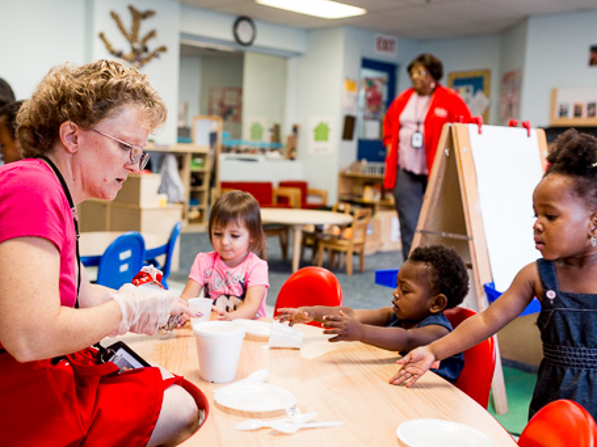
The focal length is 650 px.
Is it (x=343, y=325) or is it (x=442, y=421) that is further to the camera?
(x=343, y=325)

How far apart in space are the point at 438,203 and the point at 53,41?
5.60 m

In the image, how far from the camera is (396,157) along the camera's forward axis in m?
5.12

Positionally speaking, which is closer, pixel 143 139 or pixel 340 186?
pixel 143 139

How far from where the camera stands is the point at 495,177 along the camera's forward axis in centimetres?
310

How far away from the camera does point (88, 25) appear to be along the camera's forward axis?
734cm

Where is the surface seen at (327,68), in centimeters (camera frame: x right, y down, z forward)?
(42, -228, 962)

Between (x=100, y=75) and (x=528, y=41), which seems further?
(x=528, y=41)

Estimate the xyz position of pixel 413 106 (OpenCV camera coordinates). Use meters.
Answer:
(0.91, -0.92, 5.18)

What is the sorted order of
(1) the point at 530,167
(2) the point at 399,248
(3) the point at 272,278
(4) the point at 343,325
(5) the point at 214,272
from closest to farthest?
1. (4) the point at 343,325
2. (5) the point at 214,272
3. (1) the point at 530,167
4. (3) the point at 272,278
5. (2) the point at 399,248

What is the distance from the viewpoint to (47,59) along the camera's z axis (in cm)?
711

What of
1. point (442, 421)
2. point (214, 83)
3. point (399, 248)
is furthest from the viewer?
point (214, 83)

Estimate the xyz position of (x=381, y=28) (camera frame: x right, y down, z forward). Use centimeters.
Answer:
(120, -285, 953)

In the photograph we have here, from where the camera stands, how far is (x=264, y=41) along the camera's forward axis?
9328mm

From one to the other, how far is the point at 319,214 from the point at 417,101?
1799mm

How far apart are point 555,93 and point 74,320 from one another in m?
8.09

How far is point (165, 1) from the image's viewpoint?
7.88 m

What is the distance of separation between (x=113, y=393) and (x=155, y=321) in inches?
6.1

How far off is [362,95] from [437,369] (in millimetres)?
8673

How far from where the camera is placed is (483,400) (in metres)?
1.66

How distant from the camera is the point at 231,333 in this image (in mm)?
1285

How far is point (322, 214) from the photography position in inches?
259

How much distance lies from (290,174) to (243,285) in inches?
303
